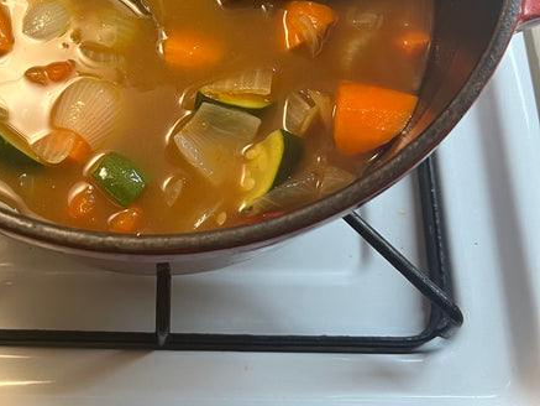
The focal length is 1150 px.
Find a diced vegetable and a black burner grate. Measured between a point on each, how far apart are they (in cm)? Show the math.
Diced vegetable: at (216, 140), depth ≈ 46.1 cm
Black burner grate: at (162, 329), depth ≈ 43.6 cm
Gap across the image ≈ 7.3 cm
Depth gap = 46.1 - 43.6 = 2.5 cm
Total distance = sqrt(gap across the image^2 + depth gap^2) = sqrt(7.3^2 + 2.5^2) = 7.7 cm
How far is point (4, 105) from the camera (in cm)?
47.4
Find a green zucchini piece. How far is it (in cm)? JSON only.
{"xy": [270, 164], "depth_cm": 44.7}
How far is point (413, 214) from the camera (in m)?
0.47
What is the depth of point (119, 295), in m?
0.46
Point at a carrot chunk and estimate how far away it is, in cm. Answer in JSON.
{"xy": [368, 116], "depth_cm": 46.2}
